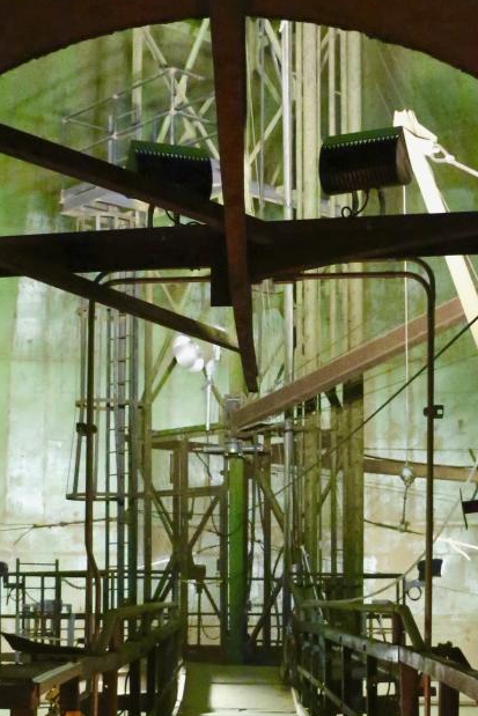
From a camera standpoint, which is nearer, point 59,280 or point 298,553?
point 59,280

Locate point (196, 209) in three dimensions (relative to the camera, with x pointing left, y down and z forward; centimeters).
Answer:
(17, -55, 396)

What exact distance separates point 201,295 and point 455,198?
4201 millimetres

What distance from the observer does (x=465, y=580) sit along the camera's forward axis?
49.1 feet

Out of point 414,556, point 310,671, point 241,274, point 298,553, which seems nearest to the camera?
point 241,274

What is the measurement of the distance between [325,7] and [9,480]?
44.2ft

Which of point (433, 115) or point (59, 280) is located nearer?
point (59, 280)

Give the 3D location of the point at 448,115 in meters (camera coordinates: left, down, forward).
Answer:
(-3.13, -3.54, 15.60)

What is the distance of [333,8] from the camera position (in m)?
3.17

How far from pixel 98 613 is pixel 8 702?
11.8ft

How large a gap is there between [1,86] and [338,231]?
12689 mm

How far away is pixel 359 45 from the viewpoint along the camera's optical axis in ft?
43.7

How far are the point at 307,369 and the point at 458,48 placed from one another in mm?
8653

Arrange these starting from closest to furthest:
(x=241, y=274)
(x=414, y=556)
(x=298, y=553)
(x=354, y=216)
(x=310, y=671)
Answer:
(x=241, y=274) → (x=354, y=216) → (x=310, y=671) → (x=298, y=553) → (x=414, y=556)

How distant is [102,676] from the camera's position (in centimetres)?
450

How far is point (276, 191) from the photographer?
1344 centimetres

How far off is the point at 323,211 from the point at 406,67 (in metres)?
3.23

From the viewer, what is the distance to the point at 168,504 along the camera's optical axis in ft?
57.3

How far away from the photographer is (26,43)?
306cm

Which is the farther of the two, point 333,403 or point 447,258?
point 333,403

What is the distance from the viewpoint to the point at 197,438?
1480cm

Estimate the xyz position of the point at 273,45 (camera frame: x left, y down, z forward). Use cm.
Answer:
(-43, -381, 1316)

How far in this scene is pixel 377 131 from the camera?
4.90m
